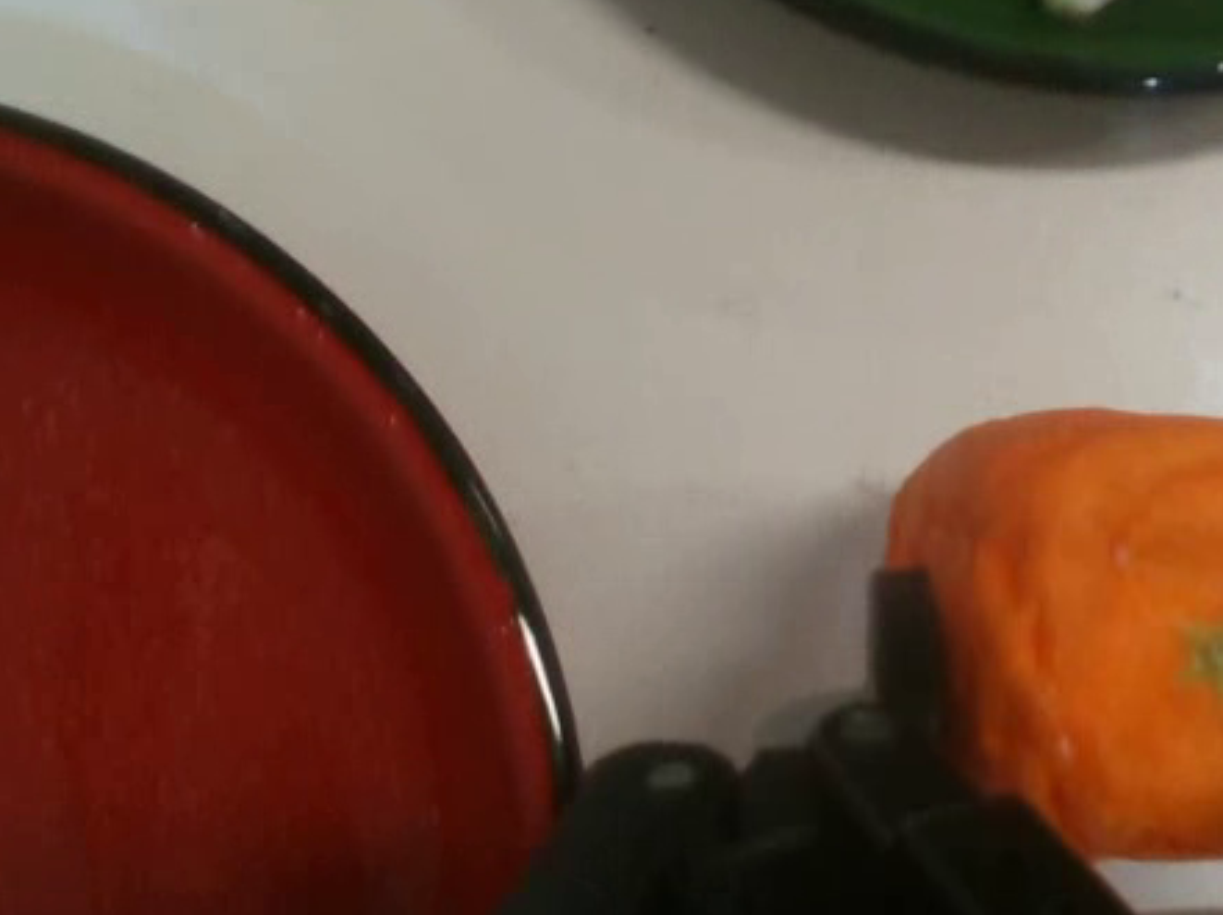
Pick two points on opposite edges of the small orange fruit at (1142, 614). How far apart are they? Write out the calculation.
Physical size ≈ 4.5 cm
Edges: (1142, 417), (1142, 858)
Apparent size = 858 − 417 = 441 px
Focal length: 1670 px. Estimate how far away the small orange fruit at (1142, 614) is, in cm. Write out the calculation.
Depth = focal length × physical size / apparent size = 1670 × 4.5 / 441 = 17.0 cm
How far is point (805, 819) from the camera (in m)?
0.135
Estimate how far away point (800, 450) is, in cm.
27.4
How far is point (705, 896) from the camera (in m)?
0.125
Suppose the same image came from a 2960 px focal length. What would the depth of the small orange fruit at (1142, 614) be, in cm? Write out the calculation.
Depth = focal length × physical size / apparent size = 2960 × 4.5 / 441 = 30.2 cm
